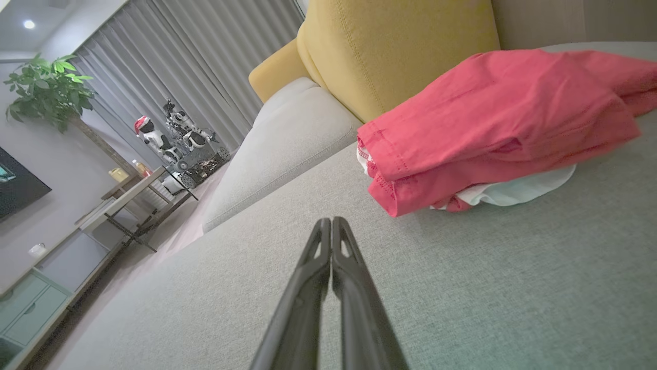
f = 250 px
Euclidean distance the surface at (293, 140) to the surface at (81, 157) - 3.35 m.
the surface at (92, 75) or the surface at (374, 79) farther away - The surface at (92, 75).
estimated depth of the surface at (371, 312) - 0.06 m.
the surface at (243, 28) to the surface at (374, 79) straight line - 3.44 m.
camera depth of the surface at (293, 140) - 0.74 m.
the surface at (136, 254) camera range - 2.31 m.
